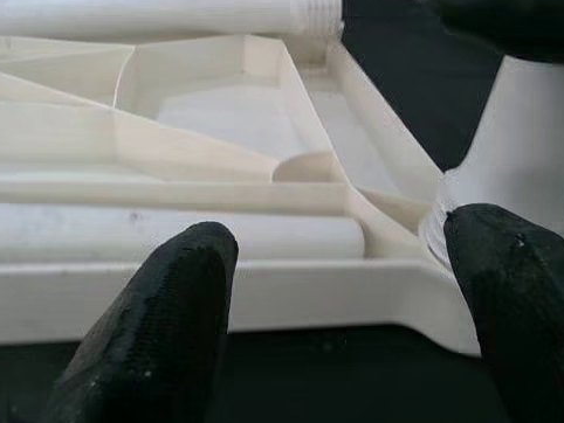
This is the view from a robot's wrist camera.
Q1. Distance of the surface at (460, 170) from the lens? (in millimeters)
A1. 172 millimeters

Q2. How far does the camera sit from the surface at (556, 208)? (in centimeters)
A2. 15.7 centimeters

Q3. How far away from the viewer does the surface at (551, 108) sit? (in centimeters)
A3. 13.7 centimeters

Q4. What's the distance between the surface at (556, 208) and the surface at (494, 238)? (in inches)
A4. 3.8 inches

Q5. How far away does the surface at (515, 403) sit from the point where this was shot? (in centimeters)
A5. 7.1 centimeters

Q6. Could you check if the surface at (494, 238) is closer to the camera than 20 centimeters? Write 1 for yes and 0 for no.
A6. 1

